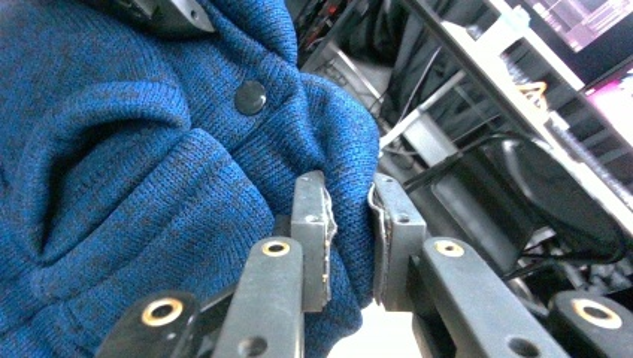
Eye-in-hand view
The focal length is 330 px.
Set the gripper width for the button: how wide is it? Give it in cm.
1.1 centimetres

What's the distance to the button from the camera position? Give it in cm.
11.2 centimetres

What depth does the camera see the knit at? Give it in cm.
11.0 centimetres

